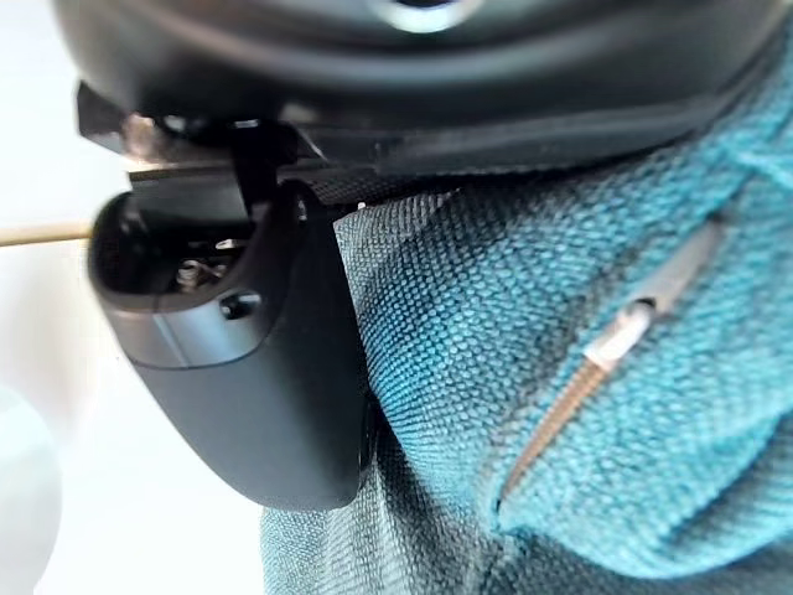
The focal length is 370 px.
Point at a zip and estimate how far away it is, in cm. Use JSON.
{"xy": [657, 296], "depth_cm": 5.1}
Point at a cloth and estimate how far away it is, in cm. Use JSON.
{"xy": [486, 282], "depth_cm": 6.2}
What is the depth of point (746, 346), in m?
0.049
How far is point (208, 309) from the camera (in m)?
0.051
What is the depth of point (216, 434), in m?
0.065
